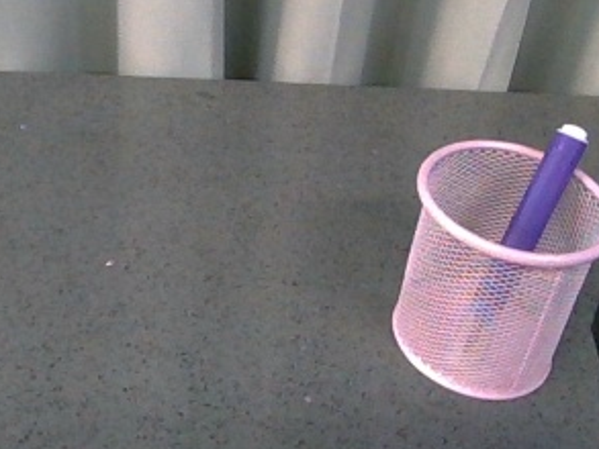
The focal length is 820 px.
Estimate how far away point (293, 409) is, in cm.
38.6
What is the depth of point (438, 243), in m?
0.372
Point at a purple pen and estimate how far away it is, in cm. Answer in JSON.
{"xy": [548, 182], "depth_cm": 38.6}
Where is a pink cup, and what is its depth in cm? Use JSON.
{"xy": [481, 313], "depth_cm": 36.9}
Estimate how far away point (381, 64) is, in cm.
69.9
